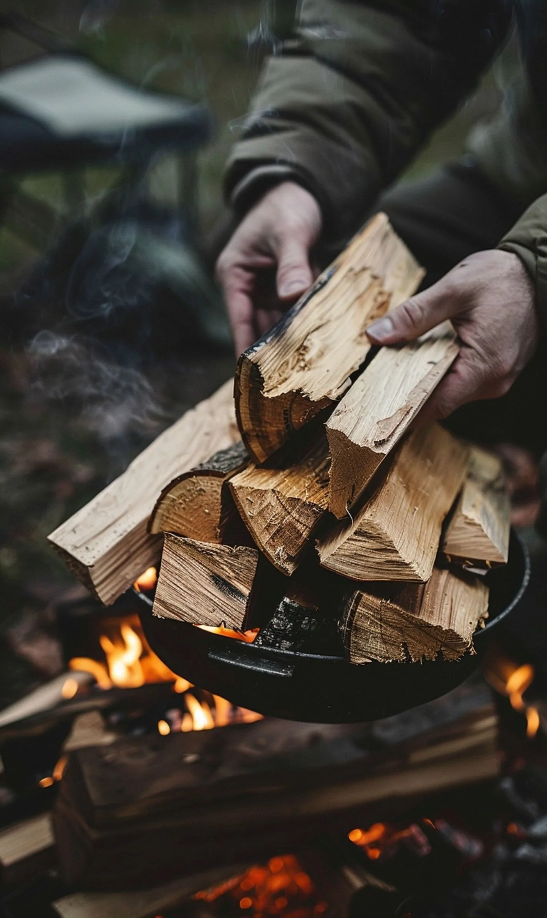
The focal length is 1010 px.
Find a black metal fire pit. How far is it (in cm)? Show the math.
Pixel: (324, 673)
Edge pixels: (170, 667), (517, 604)
Size in the image = sqrt((517 - 170)^2 + (667 - 604)^2) = 353 px
True size ≈ 27.1 cm
Depth = focal length * true size / size in the image = 1010 * 27.1 / 353 = 77.5 cm
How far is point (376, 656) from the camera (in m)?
0.749
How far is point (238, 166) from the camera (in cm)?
115.0
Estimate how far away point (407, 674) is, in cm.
77.3
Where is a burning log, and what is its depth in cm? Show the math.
Pixel: (256, 789)
Edge pixels: (58, 830), (495, 734)
Size in the image = sqrt((495 - 58)^2 + (830 - 734)^2) = 447 px
True size ≈ 40.3 cm
Depth = focal length * true size / size in the image = 1010 * 40.3 / 447 = 91.1 cm
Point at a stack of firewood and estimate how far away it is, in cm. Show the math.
Pixel: (315, 486)
Edge pixels: (102, 596), (454, 357)
Size in the image = sqrt((454 - 102)^2 + (596 - 357)^2) = 425 px
True size ≈ 33.6 cm
Depth = focal length * true size / size in the image = 1010 * 33.6 / 425 = 79.8 cm
